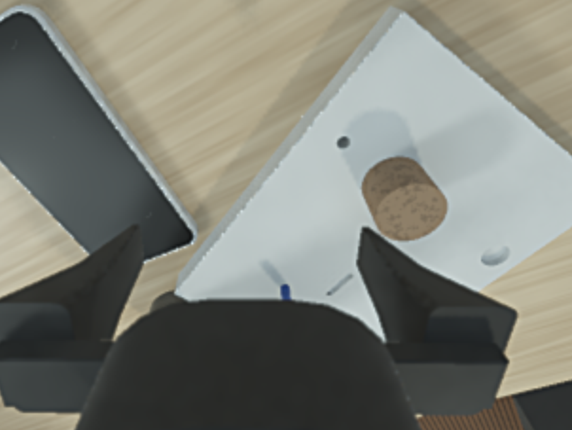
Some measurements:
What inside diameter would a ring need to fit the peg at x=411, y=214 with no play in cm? 3.3cm.
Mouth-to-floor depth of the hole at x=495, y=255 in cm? 0.5cm.
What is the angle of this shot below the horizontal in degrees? 53°.
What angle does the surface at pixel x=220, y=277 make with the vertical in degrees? 90°.
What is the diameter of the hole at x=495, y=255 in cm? 1.7cm.
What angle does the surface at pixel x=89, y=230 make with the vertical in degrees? 90°.
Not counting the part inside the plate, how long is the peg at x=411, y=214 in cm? 2.6cm.
